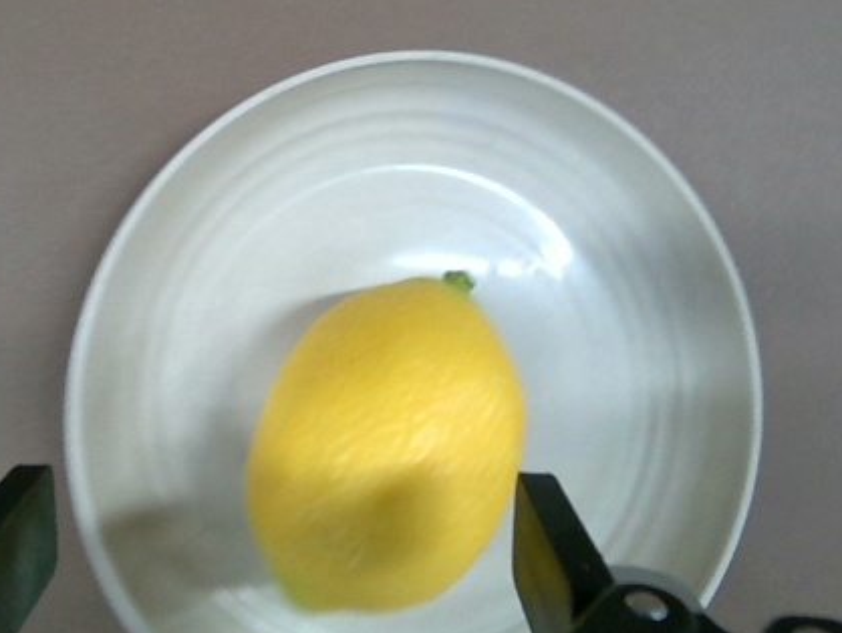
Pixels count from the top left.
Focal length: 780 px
In the eye-in-hand camera, the up/down gap between the gripper's aim and the lemon seen at (383,458) is 0.9 cm up.
Along the gripper's pointing direction, the lemon seen at (383,458) lies ahead of the fingertips by 0.6 cm.
Straight-line range from the fingertips to the plate seen at (375,170): 10.6 cm.
The sideways correction needed to align the end effector with the lemon seen at (383,458) is 2.1 cm to the right.
